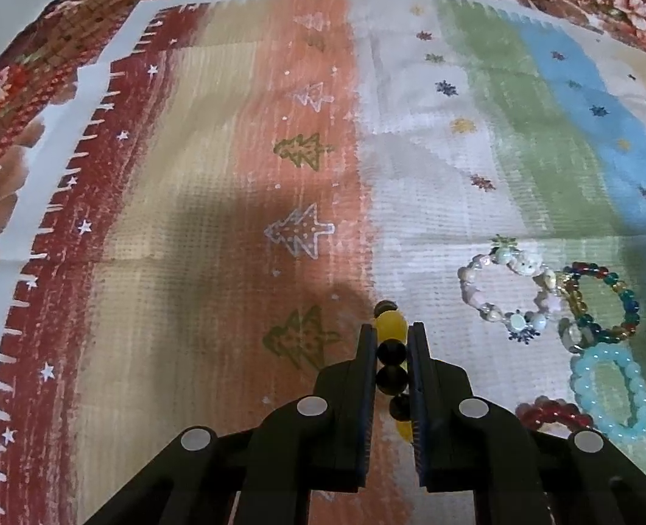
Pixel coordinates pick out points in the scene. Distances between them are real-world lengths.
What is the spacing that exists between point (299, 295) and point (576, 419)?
18.2 cm

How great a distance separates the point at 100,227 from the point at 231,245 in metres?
0.11

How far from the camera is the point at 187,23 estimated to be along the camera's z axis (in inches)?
15.00

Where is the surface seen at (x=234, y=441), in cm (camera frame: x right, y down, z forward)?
(-2.0, 3.7, 7.1)

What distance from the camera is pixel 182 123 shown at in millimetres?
287

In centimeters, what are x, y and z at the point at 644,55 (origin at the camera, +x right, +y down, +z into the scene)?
(58.3, -39.4, 42.3)

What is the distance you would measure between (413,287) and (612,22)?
771 mm

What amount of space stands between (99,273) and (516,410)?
27.2cm

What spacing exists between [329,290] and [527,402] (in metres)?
0.13

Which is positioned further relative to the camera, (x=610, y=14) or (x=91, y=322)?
(x=610, y=14)

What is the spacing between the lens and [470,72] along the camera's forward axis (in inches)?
12.86

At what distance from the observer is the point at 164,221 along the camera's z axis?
240 mm

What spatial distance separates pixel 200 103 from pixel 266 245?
162 mm

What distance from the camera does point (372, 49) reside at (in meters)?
0.34

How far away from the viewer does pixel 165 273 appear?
22.2 cm

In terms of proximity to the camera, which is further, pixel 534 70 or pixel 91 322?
pixel 534 70

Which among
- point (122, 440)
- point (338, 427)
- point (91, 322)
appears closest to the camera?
point (338, 427)

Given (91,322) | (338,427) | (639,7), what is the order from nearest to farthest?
(338,427) < (91,322) < (639,7)

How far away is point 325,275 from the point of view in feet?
0.72

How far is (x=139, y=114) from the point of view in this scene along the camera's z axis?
0.30m

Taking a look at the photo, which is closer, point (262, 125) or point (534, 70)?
point (262, 125)

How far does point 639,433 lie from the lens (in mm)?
159

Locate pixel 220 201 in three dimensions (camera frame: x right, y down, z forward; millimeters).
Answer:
(-71, -41, 247)
